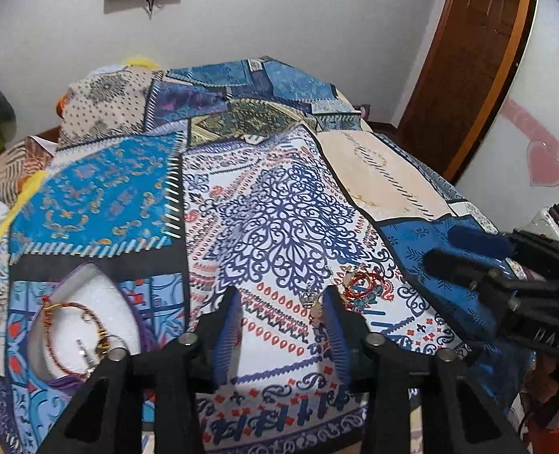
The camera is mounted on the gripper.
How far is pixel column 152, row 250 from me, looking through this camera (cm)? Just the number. 19.2
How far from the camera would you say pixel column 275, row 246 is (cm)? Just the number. 16.3
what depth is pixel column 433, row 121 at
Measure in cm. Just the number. 154.7
